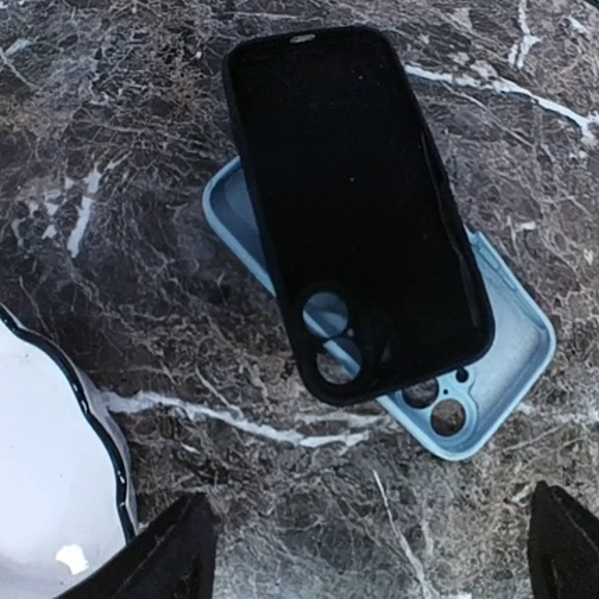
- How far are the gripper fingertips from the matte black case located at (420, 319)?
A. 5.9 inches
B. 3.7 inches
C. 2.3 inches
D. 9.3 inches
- B. 3.7 inches
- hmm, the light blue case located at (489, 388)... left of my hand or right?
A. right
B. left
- A. right
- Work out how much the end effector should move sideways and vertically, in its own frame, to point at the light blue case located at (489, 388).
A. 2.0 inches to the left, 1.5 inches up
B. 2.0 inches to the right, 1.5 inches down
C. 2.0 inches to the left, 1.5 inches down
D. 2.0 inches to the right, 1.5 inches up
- B. 2.0 inches to the right, 1.5 inches down
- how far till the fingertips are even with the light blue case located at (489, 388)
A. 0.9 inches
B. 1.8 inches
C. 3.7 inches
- C. 3.7 inches
